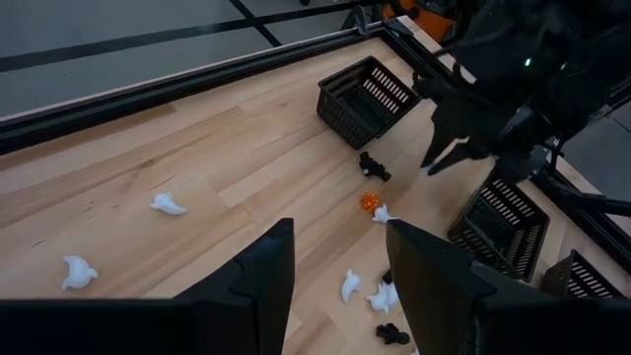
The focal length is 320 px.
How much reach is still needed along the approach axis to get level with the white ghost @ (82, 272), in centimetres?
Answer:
12.0cm
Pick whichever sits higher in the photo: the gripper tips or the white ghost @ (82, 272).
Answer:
the gripper tips
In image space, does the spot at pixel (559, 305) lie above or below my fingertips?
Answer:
below
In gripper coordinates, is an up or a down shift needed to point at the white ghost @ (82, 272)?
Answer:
down
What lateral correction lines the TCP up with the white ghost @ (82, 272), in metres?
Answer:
0.203m left
